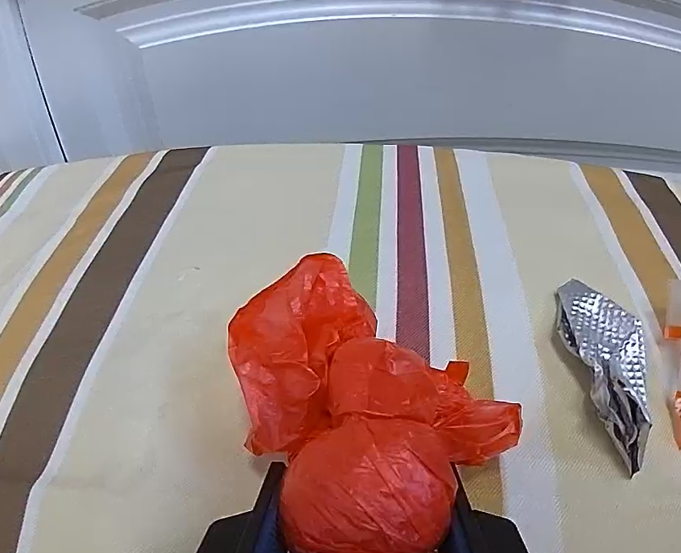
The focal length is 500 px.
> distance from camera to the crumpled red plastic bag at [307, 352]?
11.7 centimetres
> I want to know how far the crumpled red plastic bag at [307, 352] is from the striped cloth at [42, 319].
15.1 centimetres
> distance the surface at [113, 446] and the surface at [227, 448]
4.1 centimetres
